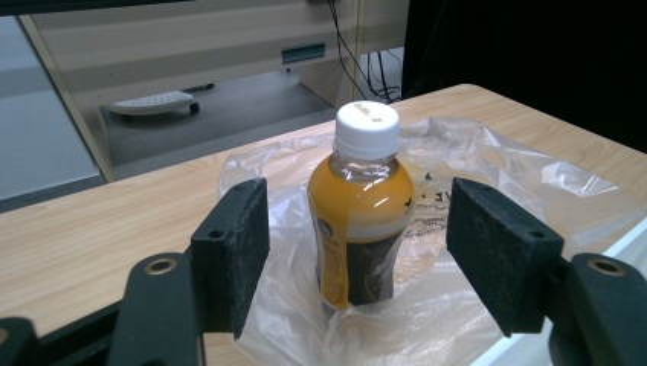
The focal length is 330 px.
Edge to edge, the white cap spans three centimetres.
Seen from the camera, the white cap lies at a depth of fifteen centimetres.
